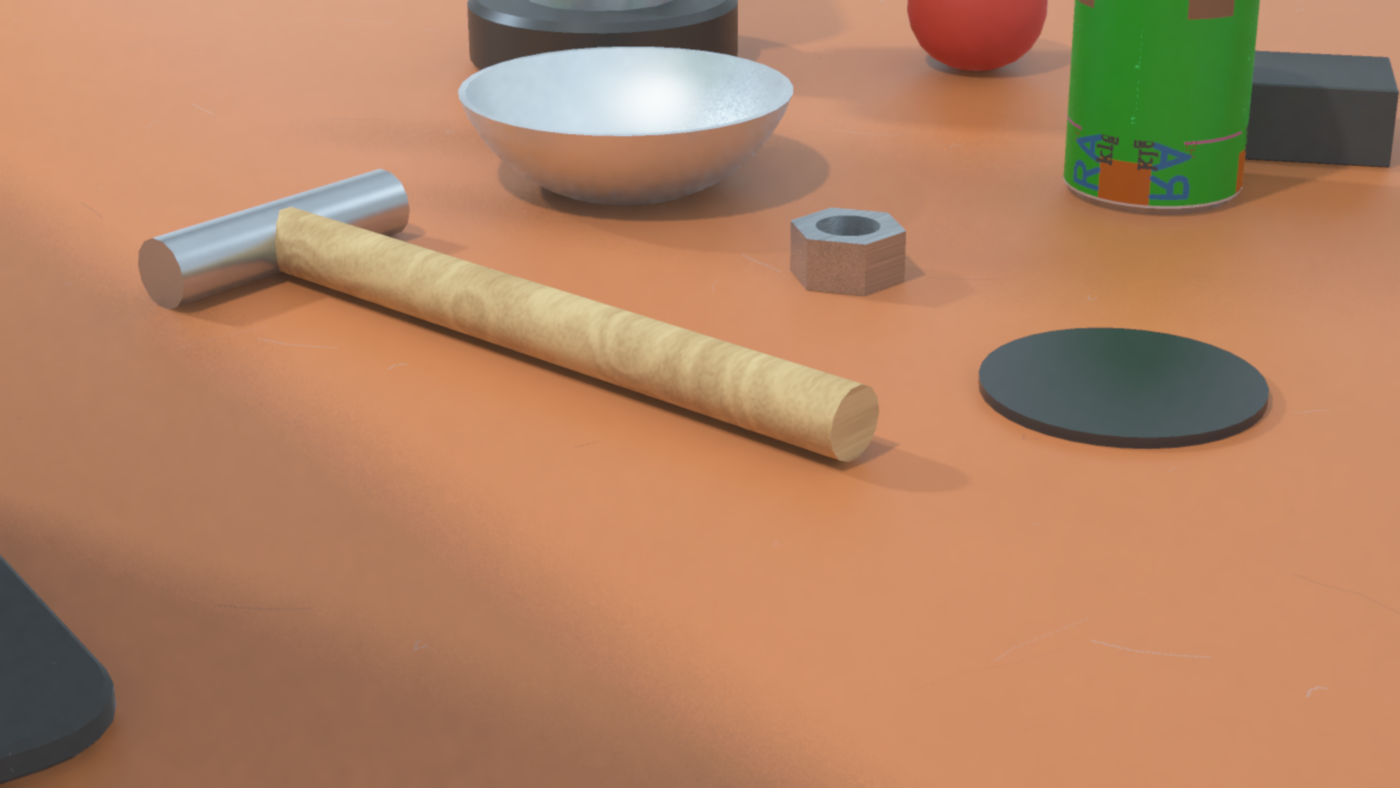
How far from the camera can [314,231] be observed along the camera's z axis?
2.723 ft

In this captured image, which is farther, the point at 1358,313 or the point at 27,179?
the point at 27,179

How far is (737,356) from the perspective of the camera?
71.2cm

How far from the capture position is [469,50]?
1.141m

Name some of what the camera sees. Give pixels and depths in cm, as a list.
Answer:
- nut [847,251]: 82.8 cm
- hammer [504,311]: 76.7 cm

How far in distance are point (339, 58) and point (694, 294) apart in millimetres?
393

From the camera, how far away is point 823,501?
0.672 metres

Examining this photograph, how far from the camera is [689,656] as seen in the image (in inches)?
23.10

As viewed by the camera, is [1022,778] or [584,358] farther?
[584,358]

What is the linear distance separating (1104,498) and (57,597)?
0.997 feet

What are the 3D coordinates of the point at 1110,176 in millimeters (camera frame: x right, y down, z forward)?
(167, -89, 918)

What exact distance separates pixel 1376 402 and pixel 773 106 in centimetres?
28.9

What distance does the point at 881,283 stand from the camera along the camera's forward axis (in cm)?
83.8

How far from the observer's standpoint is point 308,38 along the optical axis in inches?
47.03

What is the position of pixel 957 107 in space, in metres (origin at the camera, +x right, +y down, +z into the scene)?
(0.122, -0.136, 1.069)

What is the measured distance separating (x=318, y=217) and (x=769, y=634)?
0.318 meters

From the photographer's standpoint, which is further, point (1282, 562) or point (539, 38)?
point (539, 38)

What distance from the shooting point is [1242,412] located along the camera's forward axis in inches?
28.47
